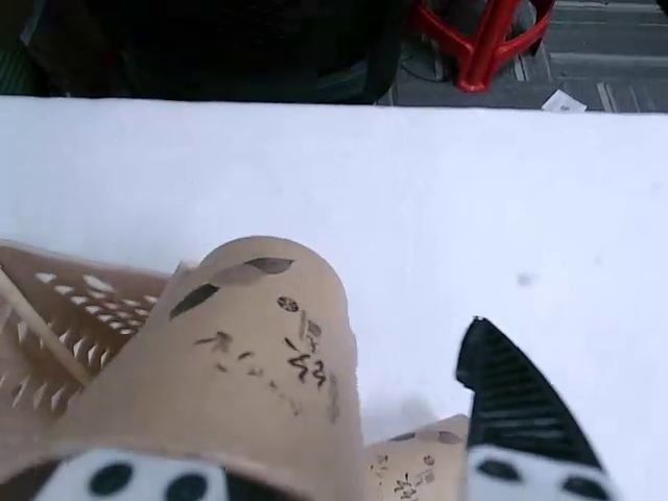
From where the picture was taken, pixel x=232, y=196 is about 358 mm away.
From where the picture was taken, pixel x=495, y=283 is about 341 mm away.
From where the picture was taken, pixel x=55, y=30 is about 1018 mm away.
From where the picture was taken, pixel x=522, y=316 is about 333 mm away.
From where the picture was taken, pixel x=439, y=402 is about 308 mm away.
